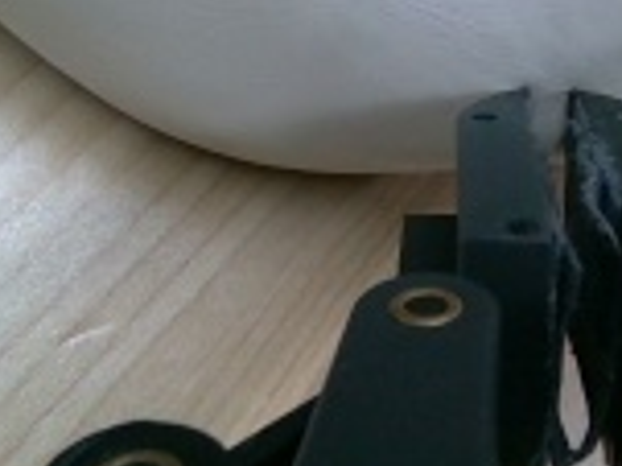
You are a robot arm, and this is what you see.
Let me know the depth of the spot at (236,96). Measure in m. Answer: The depth of the spot at (236,96) is 0.110 metres.
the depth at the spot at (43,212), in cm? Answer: The spot at (43,212) appears at a camera distance of 11.7 centimetres.
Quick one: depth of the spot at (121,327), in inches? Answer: The distance from the camera to the spot at (121,327) is 4.5 inches.
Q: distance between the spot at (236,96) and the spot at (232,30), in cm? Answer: The distance separating the spot at (236,96) and the spot at (232,30) is roughly 1.0 centimetres.
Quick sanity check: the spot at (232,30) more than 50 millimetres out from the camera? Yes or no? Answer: Yes
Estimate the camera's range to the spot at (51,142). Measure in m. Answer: In this image, the depth of the spot at (51,142) is roughly 0.120 metres.
